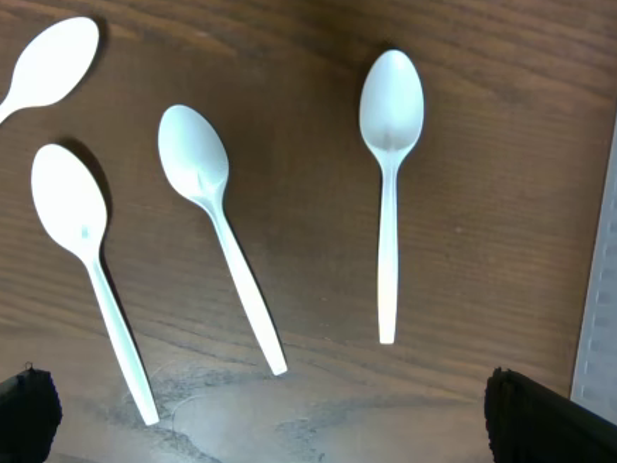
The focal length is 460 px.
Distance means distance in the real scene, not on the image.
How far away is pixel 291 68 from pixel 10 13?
174 millimetres

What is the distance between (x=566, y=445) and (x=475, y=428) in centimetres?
22.6

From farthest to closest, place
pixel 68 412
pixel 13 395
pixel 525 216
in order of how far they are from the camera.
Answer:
pixel 525 216 > pixel 68 412 > pixel 13 395

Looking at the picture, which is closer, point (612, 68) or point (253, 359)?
point (253, 359)

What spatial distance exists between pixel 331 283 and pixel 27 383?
202mm

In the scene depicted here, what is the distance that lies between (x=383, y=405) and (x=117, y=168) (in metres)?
0.209

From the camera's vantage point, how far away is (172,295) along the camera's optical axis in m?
0.262

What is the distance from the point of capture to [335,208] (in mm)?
275

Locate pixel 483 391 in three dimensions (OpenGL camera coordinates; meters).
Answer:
(0.102, -0.094, -0.279)

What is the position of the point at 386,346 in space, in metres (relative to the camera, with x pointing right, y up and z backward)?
(0.045, -0.068, -0.274)

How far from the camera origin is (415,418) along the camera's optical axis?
10.76 inches

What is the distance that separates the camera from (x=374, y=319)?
0.274m

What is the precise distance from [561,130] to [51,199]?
1.006 ft

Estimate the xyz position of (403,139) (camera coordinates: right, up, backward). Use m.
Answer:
(0.054, 0.054, -0.273)

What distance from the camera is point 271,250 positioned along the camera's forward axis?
0.885 feet

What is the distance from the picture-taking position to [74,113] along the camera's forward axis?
26.2cm

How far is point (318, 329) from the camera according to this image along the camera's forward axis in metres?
0.270

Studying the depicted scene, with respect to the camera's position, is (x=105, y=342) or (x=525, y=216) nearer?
(x=105, y=342)

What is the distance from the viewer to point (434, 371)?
0.906 feet

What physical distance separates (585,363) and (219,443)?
213mm

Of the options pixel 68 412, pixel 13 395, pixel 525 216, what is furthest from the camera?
pixel 525 216

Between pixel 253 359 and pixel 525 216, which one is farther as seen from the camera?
pixel 525 216

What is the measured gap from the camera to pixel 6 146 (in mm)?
256
